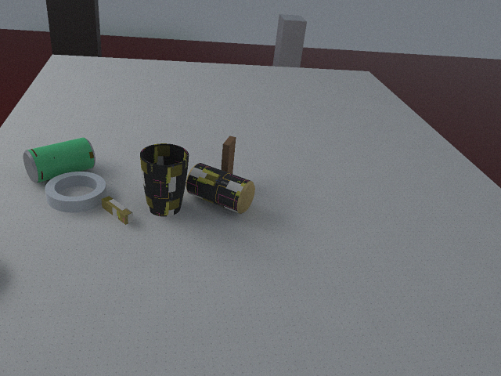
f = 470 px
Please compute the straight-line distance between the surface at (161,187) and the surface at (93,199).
13.8 cm.

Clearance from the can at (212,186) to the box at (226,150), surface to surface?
1.6 cm.

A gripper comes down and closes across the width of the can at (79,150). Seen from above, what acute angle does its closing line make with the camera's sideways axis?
45 deg.

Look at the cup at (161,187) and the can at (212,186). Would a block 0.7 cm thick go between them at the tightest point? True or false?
True.

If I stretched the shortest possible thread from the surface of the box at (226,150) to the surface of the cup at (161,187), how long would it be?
9.3 cm.

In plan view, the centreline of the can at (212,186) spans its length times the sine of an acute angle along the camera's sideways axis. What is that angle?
65 deg.

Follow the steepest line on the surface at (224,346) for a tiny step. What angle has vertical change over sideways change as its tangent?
0 deg.

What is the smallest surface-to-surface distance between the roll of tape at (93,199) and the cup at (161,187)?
8.0 cm.

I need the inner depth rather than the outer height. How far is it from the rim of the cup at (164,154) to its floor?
10.8 cm.

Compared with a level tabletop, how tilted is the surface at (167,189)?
84 deg.

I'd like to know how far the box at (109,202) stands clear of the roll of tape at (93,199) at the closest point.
1.0 cm.

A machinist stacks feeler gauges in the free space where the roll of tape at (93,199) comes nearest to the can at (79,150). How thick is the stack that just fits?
0.9 cm.

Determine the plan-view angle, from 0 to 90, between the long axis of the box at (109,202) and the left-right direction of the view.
41 deg.

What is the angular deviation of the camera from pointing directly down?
59 deg.

